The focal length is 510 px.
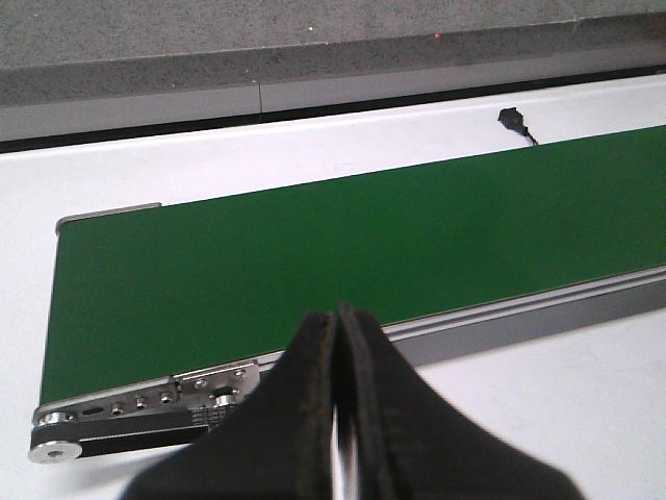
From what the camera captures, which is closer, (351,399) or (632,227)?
(351,399)

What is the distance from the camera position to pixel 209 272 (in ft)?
1.21

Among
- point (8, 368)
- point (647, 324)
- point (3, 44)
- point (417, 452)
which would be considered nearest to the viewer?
point (417, 452)

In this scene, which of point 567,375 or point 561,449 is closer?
point 561,449

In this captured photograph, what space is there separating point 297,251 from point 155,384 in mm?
133

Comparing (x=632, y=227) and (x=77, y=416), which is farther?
(x=632, y=227)

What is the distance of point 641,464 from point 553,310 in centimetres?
11.6

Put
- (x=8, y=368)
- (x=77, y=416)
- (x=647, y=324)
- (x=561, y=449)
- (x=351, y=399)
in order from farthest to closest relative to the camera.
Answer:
(x=647, y=324) > (x=8, y=368) > (x=561, y=449) > (x=77, y=416) > (x=351, y=399)

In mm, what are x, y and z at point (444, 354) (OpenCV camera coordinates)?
(85, 98, 394)

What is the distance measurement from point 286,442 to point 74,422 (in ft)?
0.92

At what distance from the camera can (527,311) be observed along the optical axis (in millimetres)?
374

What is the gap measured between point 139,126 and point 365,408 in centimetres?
56.0

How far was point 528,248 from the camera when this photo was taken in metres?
0.39

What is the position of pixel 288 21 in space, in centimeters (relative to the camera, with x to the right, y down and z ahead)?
(-4.9, -22.5, 56.1)

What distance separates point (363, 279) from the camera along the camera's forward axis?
1.208 ft

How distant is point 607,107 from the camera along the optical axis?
0.64 meters

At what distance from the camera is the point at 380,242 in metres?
0.39

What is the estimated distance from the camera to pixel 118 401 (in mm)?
307

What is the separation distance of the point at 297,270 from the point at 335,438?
0.27 m

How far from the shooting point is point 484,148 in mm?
577

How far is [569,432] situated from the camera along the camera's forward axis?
14.50 inches

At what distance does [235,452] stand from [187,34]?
0.54m

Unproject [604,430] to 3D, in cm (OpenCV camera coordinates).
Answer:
(19.4, 14.6, 37.0)
